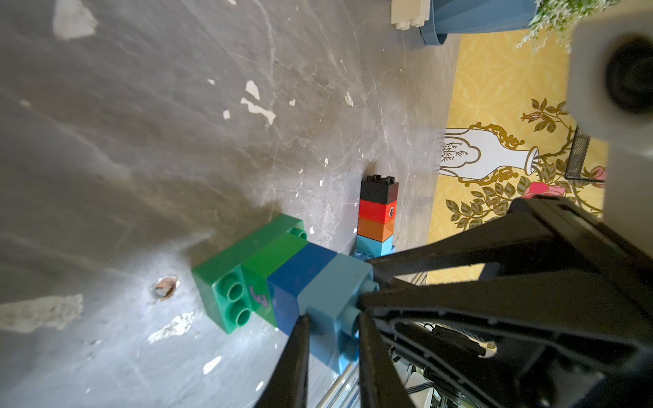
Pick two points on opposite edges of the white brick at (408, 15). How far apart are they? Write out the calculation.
Physical size ≈ 4.0 cm
Edge pixels: (390, 15), (429, 15)
Apparent size = 429 - 390 = 39 px
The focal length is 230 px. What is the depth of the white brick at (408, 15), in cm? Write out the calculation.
Distance from the camera = focal length × physical size / apparent size = 230 × 4.0 / 39 = 23.6 cm
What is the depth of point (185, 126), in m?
0.10
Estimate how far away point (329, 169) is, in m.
0.20
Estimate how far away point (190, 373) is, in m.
0.12
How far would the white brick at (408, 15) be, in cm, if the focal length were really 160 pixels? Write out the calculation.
Distance from the camera = focal length × physical size / apparent size = 160 × 4.0 / 39 = 16.4 cm
